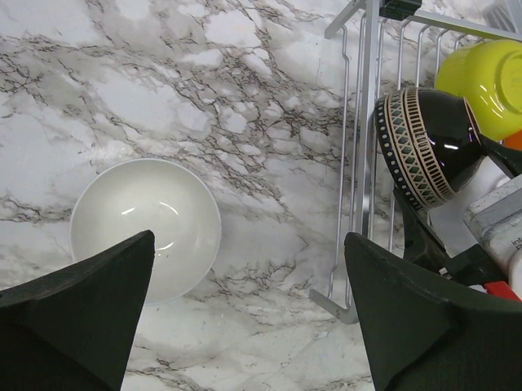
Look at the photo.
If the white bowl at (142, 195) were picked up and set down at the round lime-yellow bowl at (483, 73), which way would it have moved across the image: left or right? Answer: right
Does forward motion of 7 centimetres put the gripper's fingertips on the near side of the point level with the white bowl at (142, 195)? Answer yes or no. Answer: yes
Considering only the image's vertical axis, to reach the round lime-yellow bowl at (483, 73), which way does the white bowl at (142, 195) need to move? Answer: up
